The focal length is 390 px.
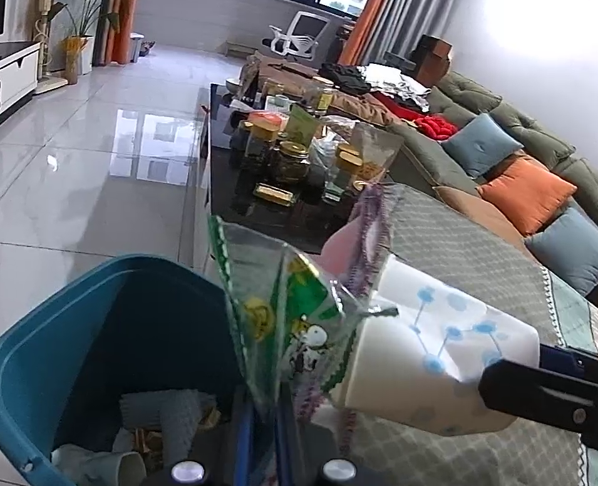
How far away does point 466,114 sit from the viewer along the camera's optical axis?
237.7cm

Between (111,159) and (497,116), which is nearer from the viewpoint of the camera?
(111,159)

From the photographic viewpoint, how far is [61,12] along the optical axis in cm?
207.9

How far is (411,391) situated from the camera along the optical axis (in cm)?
13.1

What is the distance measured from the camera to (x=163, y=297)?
0.30 metres

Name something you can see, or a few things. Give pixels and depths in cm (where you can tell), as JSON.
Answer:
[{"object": "clear green-printed plastic wrapper", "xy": [286, 321]}, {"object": "blue plastic bin", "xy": [26, 377], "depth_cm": 20.9}]

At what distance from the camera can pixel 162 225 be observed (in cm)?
138.6

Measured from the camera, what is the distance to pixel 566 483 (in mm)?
177

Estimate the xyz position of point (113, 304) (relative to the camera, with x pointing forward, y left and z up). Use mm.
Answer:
(290, 154, -48)

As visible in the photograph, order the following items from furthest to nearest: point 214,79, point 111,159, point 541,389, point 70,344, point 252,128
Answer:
point 214,79 → point 111,159 → point 252,128 → point 70,344 → point 541,389

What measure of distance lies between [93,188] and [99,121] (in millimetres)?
763

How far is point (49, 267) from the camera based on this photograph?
1044 millimetres

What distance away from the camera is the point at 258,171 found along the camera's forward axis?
105.6cm

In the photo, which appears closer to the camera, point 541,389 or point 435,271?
point 541,389

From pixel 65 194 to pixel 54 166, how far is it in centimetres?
26.6

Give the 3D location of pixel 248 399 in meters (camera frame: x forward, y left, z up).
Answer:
(0.105, 0.014, -0.045)

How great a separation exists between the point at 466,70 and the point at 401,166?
1.67m

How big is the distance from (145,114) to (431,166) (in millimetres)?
1688
